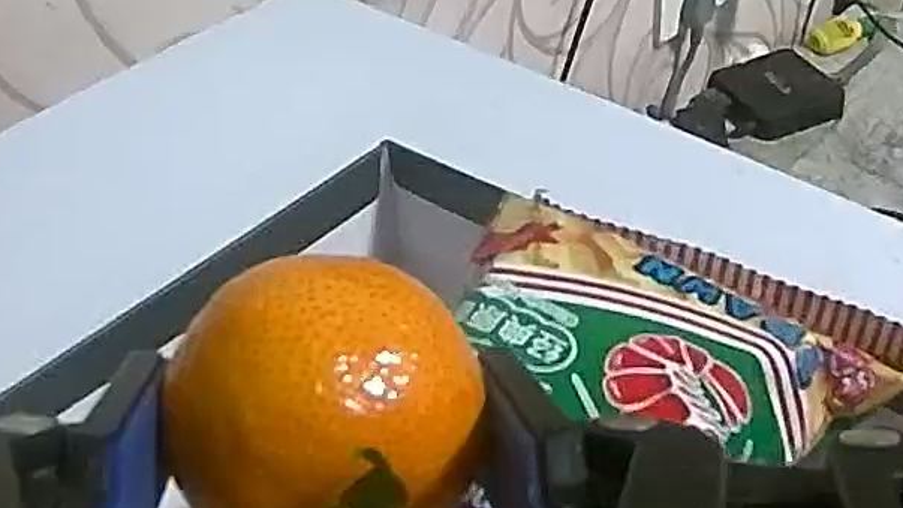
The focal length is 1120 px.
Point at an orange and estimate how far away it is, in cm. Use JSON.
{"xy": [327, 384], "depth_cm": 12.2}
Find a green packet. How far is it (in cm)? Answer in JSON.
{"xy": [626, 322], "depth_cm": 20.0}
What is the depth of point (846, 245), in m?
0.31
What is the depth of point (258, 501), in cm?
12.2
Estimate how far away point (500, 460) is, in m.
0.12
